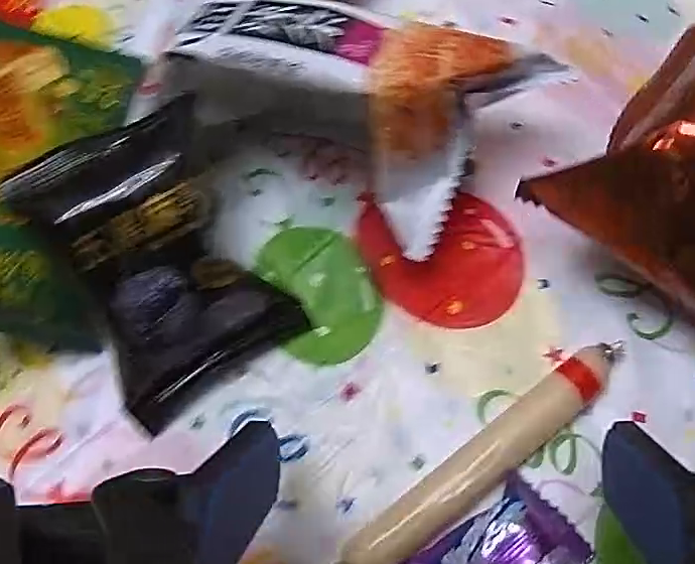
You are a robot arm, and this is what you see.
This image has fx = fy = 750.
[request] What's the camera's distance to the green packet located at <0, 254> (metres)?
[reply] 0.180m
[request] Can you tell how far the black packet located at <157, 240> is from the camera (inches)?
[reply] 6.8in
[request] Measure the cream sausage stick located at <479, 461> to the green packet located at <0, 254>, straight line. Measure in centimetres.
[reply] 12.9cm
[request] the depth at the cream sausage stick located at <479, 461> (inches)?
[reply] 6.7in
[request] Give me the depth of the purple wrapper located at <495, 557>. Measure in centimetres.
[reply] 16.4cm
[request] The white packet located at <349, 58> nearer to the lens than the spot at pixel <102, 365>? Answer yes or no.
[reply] Yes
